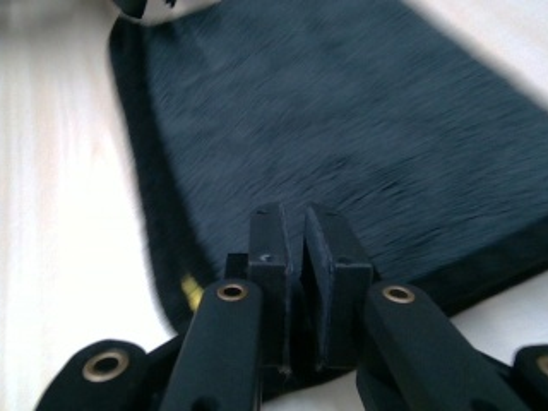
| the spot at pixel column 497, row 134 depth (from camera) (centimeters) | 13.5 |
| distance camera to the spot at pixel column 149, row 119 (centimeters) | 18.2 |
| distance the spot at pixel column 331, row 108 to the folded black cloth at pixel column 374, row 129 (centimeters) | 2.4 |
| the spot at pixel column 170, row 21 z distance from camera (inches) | 8.4 |
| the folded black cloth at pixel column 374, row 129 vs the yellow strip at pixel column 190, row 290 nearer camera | yellow strip |
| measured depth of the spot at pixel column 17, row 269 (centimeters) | 15.4 |
